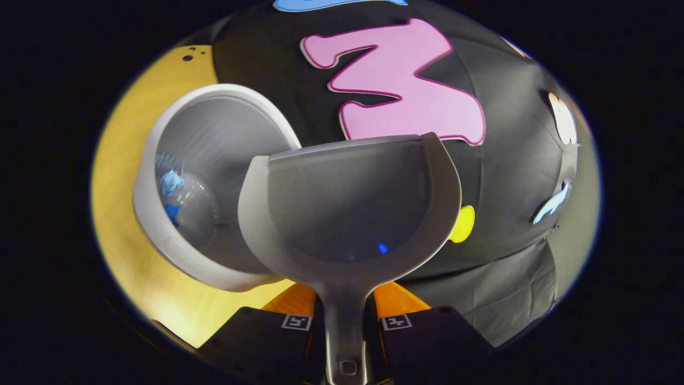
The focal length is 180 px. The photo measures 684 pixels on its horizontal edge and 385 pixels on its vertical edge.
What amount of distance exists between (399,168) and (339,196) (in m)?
0.07

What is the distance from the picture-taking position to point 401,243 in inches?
5.57

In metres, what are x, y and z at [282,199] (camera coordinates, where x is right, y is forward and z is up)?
(-0.061, 0.168, -0.003)

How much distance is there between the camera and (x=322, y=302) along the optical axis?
0.09m

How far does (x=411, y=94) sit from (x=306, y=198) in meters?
0.24

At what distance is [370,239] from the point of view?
147 millimetres

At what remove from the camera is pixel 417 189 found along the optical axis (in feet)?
0.49

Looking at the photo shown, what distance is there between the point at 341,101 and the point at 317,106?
0.04 meters

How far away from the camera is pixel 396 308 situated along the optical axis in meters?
0.08

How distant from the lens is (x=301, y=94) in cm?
25.1

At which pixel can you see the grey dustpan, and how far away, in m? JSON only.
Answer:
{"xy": [352, 208], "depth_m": 0.156}

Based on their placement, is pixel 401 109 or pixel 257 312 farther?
pixel 401 109

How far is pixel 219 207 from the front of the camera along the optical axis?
0.21m

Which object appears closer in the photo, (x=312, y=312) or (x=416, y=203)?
(x=312, y=312)

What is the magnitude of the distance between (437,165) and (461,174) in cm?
20.1

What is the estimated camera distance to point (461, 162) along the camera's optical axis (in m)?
0.27

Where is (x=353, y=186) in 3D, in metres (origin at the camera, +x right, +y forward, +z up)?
(0.010, 0.159, 0.010)

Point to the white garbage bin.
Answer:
[214,133]

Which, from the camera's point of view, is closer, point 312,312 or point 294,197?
point 312,312
